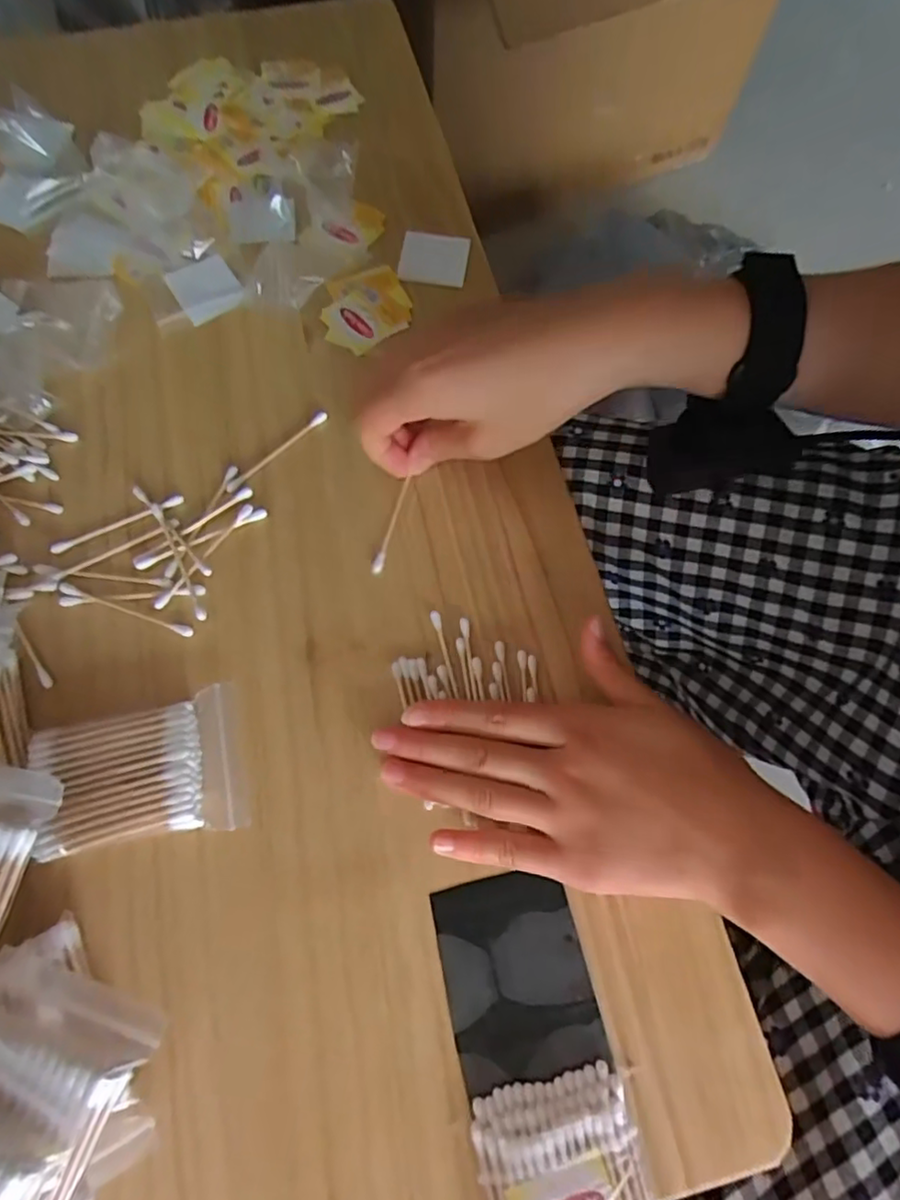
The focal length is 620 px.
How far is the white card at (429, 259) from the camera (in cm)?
41.0
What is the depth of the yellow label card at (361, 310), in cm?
38.6
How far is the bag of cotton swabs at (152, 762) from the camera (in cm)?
28.2
